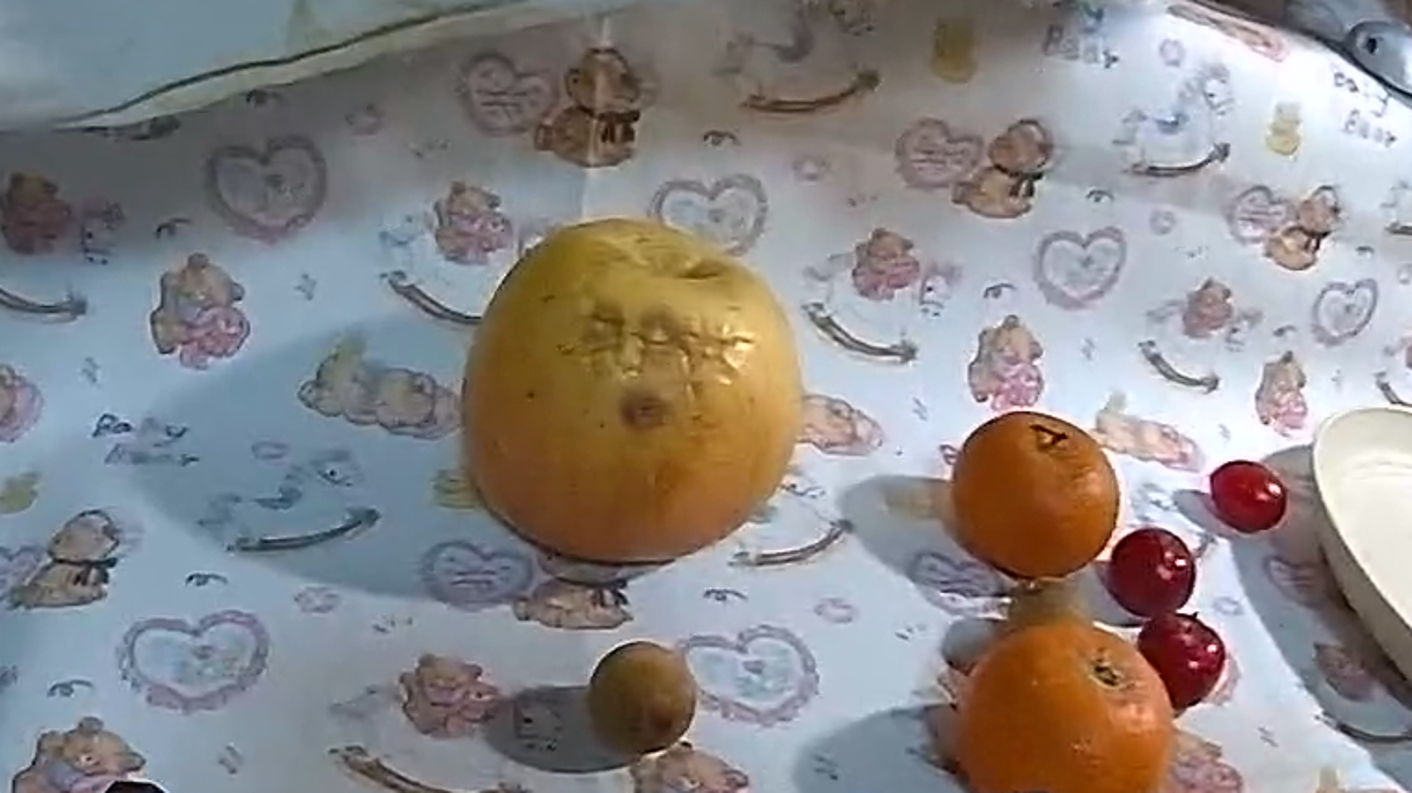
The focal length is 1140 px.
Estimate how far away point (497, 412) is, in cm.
27.1
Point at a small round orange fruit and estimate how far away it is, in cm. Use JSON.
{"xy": [1036, 495], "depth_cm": 29.1}
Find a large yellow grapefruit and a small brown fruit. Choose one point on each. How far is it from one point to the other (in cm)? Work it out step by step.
Large yellow grapefruit: at (634, 386), depth ≈ 25.6 cm
Small brown fruit: at (645, 695), depth ≈ 24.1 cm
Gap in the image plane ≈ 6.7 cm
Depth gap = 25.6 − 24.1 = 1.5 cm
Distance = √(gap in the image plane² + depth gap²) = √(6.7² + 1.5²) = 6.9 cm
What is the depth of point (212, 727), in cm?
24.2
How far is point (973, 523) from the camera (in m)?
0.305
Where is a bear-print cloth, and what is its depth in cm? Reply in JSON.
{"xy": [69, 462], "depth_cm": 31.4}
